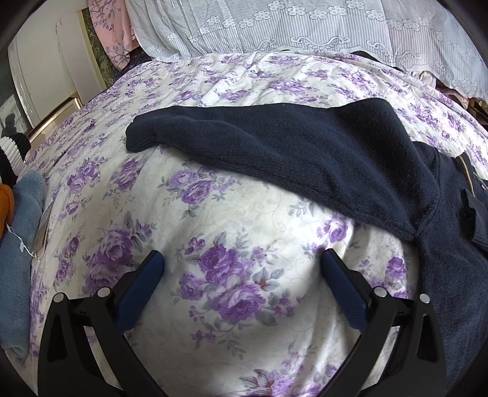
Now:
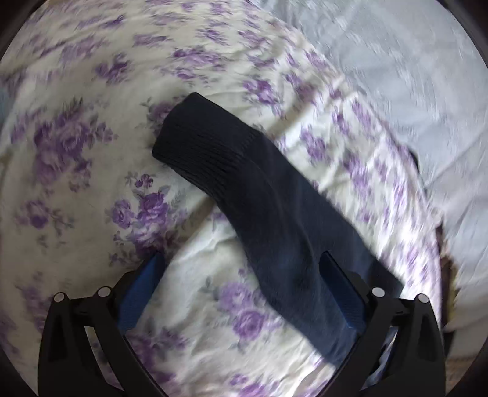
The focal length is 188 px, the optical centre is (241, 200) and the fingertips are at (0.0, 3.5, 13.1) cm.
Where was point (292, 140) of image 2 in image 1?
[210, 101]
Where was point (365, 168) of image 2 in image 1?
[294, 80]
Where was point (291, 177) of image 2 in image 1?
[209, 111]
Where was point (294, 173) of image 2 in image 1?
[210, 109]
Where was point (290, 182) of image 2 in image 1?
[209, 113]
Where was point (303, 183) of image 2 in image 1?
[221, 108]
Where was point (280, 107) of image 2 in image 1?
[199, 94]
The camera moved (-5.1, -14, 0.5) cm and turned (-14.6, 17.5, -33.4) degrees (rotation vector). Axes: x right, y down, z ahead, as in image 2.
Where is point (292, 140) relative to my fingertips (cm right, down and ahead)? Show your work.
Match in image 1: (210, 101)
Lens distortion: too large to triangulate
Depth ≈ 16.5 cm
Right of the camera ≈ 4.7 cm
Down from the camera ≈ -5.6 cm
Offset = (right, down, depth) - fingertips = (4.7, -5.6, 16.5) - (0.0, 3.5, 13.1) = (4.7, -9.1, 3.4) cm
Would closing now pinch that exact spot? no
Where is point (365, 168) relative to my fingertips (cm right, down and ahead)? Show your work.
Match in image 1: (294, 80)
Lens distortion: too large to triangulate
Depth ≈ 21.9 cm
Right of the camera ≈ 17.3 cm
Down from the camera ≈ -4.5 cm
Offset = (right, down, depth) - fingertips = (17.3, -4.5, 21.9) - (0.0, 3.5, 13.1) = (17.3, -8.0, 8.8) cm
Would closing now pinch that exact spot? no
